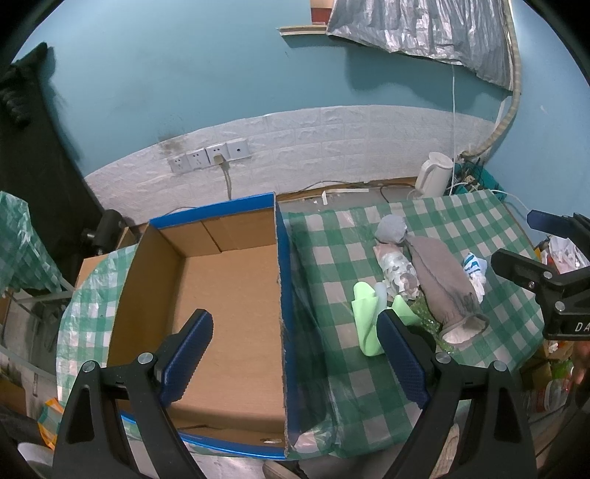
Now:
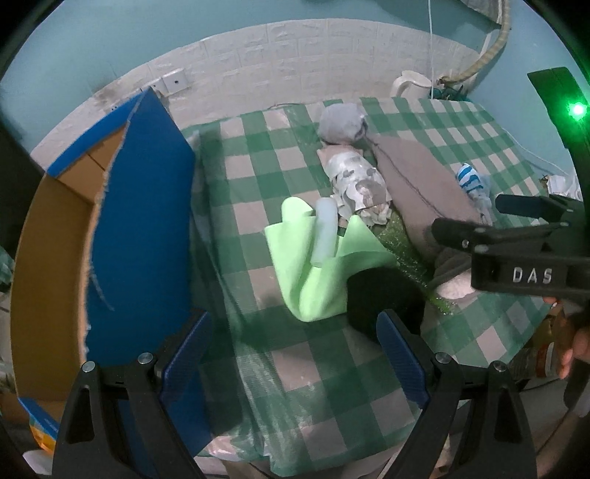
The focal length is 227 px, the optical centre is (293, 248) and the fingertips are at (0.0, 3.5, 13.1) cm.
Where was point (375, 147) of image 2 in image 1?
[411, 247]
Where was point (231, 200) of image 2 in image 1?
[322, 280]
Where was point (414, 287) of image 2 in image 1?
[430, 337]
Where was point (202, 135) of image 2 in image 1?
[292, 225]
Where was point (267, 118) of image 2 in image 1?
[339, 217]
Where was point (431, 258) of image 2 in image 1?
[441, 319]
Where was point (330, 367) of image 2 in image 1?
[381, 384]
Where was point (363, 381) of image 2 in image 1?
[400, 393]
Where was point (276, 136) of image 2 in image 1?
[346, 233]
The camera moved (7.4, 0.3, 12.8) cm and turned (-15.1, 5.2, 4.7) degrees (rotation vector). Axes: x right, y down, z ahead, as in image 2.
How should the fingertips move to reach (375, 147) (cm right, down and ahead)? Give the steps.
Match in image 1: (411, 247)
Lens distortion: too large to triangulate
Depth ≈ 22.5 cm
Right of the camera ≈ 9.2 cm
Down from the camera ≈ -11.3 cm
Offset = (right, down, depth) - fingertips = (9.2, -11.3, 22.5) - (0.0, 3.5, 13.1) = (9.2, -14.8, 9.4) cm
Is that point where the fingertips would close? no
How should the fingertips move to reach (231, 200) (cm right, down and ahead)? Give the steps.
Match in image 1: (322, 280)
Lens distortion: small
With the camera's turn undone = (322, 280) rotated by (15.1, -5.2, -4.7) degrees = (301, 218)
Parallax in x = 301 - 231 = 70 px
Pixels from centre = 301 - 293 = 8 px
Depth = (focal length * move right - pixels from centre * move ahead) / parallax = (227 * 7.4 - 8 * 12.8) / 70 = (1679.8 - 102.4) / 70 = 1577.4 / 70 = 22.5 cm
Right of the camera ≈ -6.4 cm
Down from the camera ≈ -4.9 cm
Offset = (right, down, depth) - fingertips = (-6.4, -4.9, 22.5) - (0.0, 3.5, 13.1) = (-6.4, -8.4, 9.4) cm
Is that point where the fingertips would close? no
